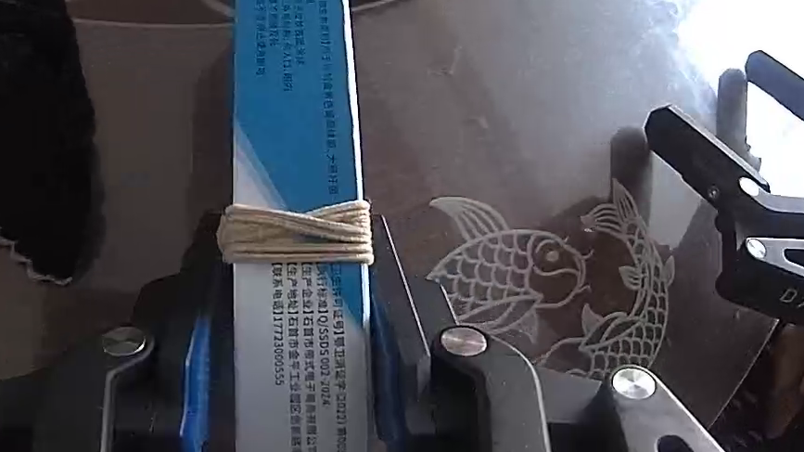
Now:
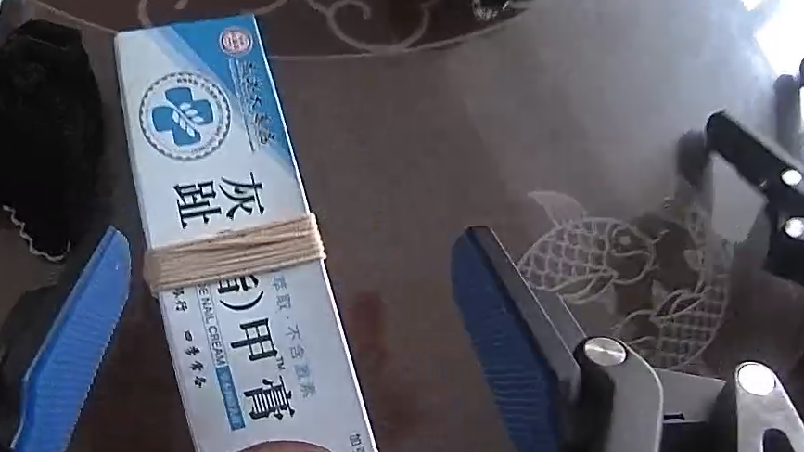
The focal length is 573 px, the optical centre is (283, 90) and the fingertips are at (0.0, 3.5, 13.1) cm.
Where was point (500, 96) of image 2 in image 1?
[406, 80]
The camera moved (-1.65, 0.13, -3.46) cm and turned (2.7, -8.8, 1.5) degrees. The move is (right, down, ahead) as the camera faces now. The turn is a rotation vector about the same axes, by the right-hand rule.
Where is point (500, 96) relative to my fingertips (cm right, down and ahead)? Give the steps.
In image 1: (406, 80)
Lens distortion: small
Without the rotation = (406, 80) rotated by (-2.7, 8.8, -1.5) degrees = (502, 103)
Parallax in y = 103 - 96 = 7 px, too small to triangulate
Estimated depth ≈ 19.4 cm
Right of the camera ≈ 7.7 cm
Down from the camera ≈ 0.2 cm
Offset = (right, down, depth) - fingertips = (7.7, 0.2, 19.4) - (0.0, 3.5, 13.1) = (7.7, -3.3, 6.3) cm
Between the fingers? no
